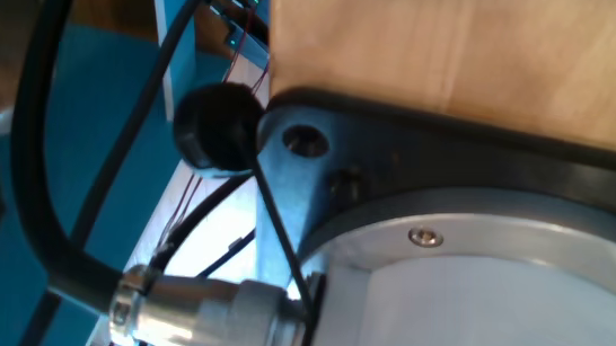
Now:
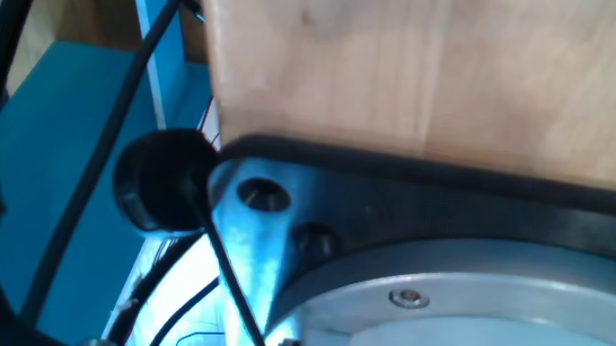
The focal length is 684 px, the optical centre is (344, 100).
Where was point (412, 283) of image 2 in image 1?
[429, 222]
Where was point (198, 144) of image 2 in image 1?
[247, 96]
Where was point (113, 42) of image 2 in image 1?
[126, 28]
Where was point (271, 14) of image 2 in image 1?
out of view
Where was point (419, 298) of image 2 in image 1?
[434, 237]
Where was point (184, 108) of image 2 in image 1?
hidden
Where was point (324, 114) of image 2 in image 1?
[364, 70]
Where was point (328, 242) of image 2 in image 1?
[357, 188]
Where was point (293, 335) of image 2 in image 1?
[321, 269]
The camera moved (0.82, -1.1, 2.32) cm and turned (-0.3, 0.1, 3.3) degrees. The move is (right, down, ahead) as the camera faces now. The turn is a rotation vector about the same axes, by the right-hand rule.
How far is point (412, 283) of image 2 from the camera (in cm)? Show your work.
Same point in image 1: (429, 222)
Lens distortion: small
Without the rotation = (429, 222) rotated by (0.3, -0.1, -3.3) degrees = (434, 213)
Shift in y = 213 - 283 = -70 px
Pixels from centre = 213 - 100 = 113 px
Depth = (focal length · move down - pixels from centre · move ahead) / shift = (684 · (-1.1) - 113 · 2.32) / (-70) = (-752.4 - 262.16) / (-70) = -1014.56 / (-70) = 14.5 cm
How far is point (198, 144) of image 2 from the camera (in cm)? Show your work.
Same point in image 1: (247, 96)
Lens distortion: small
Without the rotation = (247, 96) rotated by (0.3, -0.1, -3.3) degrees = (246, 98)
Shift in x = 246 - 198 = 48 px
Pixels from centre = 246 - 344 = -98 px
Depth = (focal length · move right - pixels from centre · move ahead) / shift = (684 · 0.82 - (-98) · 2.32) / 48 = (560.88 - (-227.36)) / 48 = 788.24 / 48 = 16.4 cm
